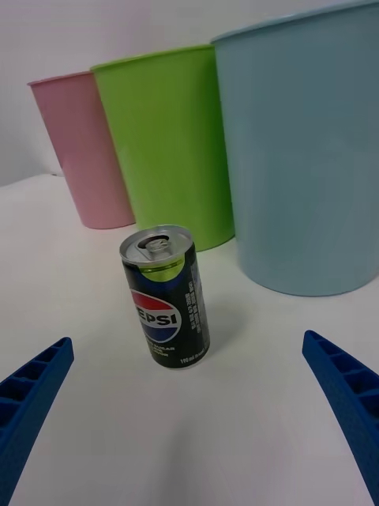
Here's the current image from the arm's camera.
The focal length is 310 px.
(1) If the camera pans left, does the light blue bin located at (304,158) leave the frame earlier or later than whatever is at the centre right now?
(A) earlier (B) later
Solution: A
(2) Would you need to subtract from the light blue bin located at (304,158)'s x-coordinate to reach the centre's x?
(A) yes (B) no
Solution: A
